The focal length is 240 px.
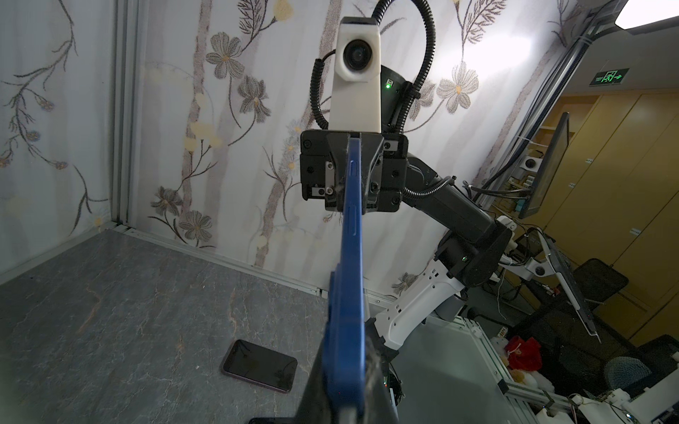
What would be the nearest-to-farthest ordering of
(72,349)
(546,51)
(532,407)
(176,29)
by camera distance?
(72,349), (176,29), (546,51), (532,407)

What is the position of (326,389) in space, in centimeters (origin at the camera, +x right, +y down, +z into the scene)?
(-0.6, 4.6, 6.4)

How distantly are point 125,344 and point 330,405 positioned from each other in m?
0.600

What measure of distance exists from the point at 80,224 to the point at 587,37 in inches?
53.52

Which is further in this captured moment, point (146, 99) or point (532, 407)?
point (532, 407)

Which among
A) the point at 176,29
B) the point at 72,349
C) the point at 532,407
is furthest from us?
the point at 532,407

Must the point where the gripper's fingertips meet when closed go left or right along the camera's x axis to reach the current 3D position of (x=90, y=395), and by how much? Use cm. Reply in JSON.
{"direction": "left", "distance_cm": 40.6}

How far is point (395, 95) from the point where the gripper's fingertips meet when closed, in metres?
0.253

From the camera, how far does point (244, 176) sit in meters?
0.708

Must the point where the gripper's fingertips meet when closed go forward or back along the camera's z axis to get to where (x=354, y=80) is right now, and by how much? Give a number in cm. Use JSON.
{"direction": "forward", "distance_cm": 10.4}

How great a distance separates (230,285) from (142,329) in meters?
0.200

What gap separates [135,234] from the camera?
68.2 cm

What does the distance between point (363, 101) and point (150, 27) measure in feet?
2.278

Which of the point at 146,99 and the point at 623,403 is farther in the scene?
the point at 623,403

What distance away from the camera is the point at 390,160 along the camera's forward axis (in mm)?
228

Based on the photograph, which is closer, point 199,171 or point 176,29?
point 176,29

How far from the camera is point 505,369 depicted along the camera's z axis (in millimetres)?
792

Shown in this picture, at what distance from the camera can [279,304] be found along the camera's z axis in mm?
665

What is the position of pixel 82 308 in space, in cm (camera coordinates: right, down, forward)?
(-52.6, 18.5, 46.9)

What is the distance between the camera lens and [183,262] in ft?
2.159

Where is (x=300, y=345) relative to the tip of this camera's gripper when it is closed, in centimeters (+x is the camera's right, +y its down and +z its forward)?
(-11.4, 26.4, 49.1)

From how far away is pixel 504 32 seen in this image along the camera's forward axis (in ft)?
1.947

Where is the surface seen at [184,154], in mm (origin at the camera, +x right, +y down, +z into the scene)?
(-469, -147, 681)

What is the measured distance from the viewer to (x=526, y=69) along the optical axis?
62.5 centimetres

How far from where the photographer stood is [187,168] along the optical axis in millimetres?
695

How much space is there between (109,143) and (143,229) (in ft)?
0.843

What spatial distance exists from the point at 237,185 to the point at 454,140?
65.5cm
